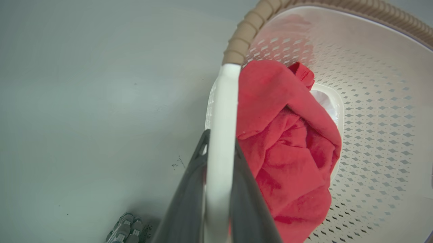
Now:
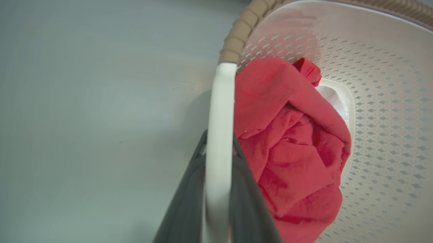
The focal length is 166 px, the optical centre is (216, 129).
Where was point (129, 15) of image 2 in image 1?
out of view
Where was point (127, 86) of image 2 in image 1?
[149, 8]
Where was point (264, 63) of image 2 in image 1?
moved
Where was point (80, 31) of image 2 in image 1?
out of view
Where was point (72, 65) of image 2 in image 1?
out of view
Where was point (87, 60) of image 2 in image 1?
out of view
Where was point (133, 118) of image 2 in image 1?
[152, 28]
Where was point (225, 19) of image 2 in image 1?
out of view
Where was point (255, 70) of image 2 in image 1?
moved
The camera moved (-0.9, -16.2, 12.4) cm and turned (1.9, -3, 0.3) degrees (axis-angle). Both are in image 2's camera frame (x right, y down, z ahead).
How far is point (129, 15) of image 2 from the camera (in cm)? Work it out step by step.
Same point in image 1: out of view, so can't triangulate
Estimated depth ~ 17.3 cm
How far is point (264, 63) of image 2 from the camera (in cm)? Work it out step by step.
Same point in image 1: it moved, so can't triangulate
Estimated depth ~ 13.7 cm
